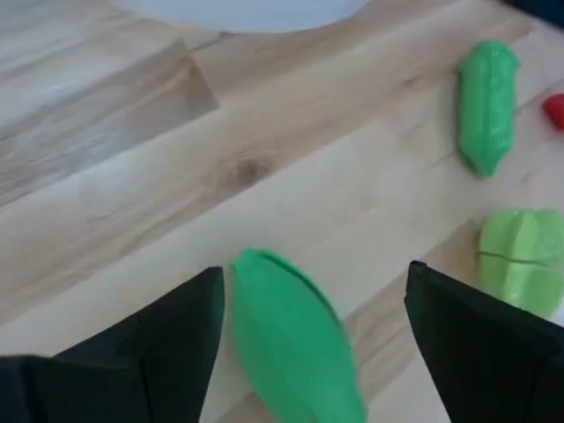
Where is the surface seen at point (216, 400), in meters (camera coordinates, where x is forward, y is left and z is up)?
(0.181, 0.031, -0.091)

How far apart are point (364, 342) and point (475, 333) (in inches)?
5.83

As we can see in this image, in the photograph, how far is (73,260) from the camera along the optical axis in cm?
16.7

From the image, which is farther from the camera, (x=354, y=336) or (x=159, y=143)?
(x=354, y=336)

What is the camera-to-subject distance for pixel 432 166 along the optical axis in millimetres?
245

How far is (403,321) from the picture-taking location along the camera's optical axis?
223mm

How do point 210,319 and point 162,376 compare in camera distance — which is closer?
point 162,376

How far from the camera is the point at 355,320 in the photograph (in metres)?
0.212

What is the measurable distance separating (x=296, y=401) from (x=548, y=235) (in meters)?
0.175

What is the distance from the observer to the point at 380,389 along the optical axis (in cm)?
21.2

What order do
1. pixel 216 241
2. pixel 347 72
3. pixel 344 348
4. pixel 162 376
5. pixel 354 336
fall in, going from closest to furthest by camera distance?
pixel 162 376 < pixel 344 348 < pixel 216 241 < pixel 354 336 < pixel 347 72

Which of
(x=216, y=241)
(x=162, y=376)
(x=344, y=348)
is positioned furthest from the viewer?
(x=216, y=241)

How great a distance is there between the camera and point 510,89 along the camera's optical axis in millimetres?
241

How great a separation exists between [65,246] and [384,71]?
0.674 feet

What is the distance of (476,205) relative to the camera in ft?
0.834

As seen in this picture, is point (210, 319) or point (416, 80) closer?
point (210, 319)

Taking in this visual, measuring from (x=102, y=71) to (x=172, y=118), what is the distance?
38 millimetres

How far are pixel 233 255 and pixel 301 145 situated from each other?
7.2cm

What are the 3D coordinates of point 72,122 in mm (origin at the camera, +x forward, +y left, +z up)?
(174, 97, 41)

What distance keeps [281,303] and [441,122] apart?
0.558ft

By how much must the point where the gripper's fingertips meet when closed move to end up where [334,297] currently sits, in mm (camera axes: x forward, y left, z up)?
(100, -20, -27)

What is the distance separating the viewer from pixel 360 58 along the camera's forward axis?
23.6 centimetres

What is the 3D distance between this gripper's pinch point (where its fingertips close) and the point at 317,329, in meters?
0.062

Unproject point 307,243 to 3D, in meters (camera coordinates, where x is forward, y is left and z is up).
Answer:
(0.208, -0.014, -0.018)

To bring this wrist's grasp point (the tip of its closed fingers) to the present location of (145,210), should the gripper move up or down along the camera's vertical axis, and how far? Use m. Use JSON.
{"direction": "up", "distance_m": 0.020}

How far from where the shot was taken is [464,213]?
0.250 meters

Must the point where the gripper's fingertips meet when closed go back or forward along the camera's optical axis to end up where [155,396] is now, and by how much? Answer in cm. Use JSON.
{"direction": "back", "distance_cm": 4.7}
